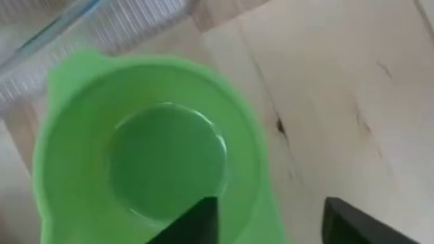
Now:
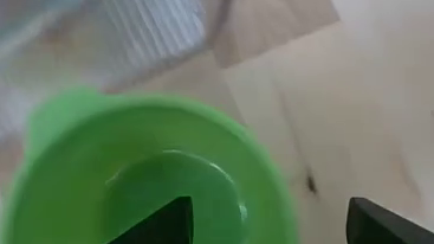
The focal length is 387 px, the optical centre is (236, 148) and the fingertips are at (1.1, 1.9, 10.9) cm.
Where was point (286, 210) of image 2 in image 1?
[261, 151]
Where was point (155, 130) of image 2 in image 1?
[152, 86]
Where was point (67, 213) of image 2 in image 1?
[81, 159]
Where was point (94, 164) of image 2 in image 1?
[99, 116]
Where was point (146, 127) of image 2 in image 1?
[144, 83]
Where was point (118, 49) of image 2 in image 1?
[111, 18]
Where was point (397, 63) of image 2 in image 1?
[349, 22]
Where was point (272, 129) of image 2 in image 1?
[245, 81]
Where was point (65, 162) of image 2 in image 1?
[77, 115]
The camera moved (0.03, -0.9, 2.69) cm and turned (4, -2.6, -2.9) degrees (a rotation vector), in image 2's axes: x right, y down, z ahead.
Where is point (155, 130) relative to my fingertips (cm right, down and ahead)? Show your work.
In image 1: (152, 86)
Lens distortion: small
With the camera's turn undone = (152, 86) rotated by (-4, 2.6, 2.9) degrees = (173, 110)
Shift in y = 110 − 130 = -20 px
Pixels from centre = 110 − 148 = -38 px
Depth = (focal length × move down − pixels from centre × move ahead) ÷ shift = (387 × (-0.9) − (-38) × 2.69) ÷ (-20) = (-348.3 − (-102.22)) ÷ (-20) = -246.08 ÷ (-20) = 12.3 cm
Right of the camera = (x − centre x) × depth ÷ focal length = (155 − 236) × 12.3 ÷ 387 = -2.6 cm
Down from the camera = (y − centre y) × depth ÷ focal length = (130 − 148) × 12.3 ÷ 387 = -0.6 cm
Offset = (right, down, depth) − fingertips = (-2.6, -0.6, 12.3) − (1.1, 1.9, 10.9) = (-3.7, -2.5, 1.4) cm
Between the fingers? no
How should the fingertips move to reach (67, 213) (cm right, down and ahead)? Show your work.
In image 1: (81, 159)
Lens distortion: small
With the camera's turn undone = (81, 159) rotated by (-4, 2.6, 2.9) degrees = (99, 178)
Shift in y = 178 − 213 = -35 px
Pixels from centre = 178 − 148 = 30 px
Depth = (focal length × move down − pixels from centre × move ahead) ÷ shift = (387 × (-0.9) − 30 × 2.69) ÷ (-35) = (-348.3 − 80.7) ÷ (-35) = -429 ÷ (-35) = 12.3 cm
Right of the camera = (x − centre x) × depth ÷ focal length = (67 − 236) × 12.3 ÷ 387 = -5.4 cm
Down from the camera = (y − centre y) × depth ÷ focal length = (213 − 148) × 12.3 ÷ 387 = 2.1 cm
Offset = (right, down, depth) − fingertips = (-5.4, 2.1, 12.3) − (1.1, 1.9, 10.9) = (-6.5, 0.2, 1.4) cm
Between the fingers? no
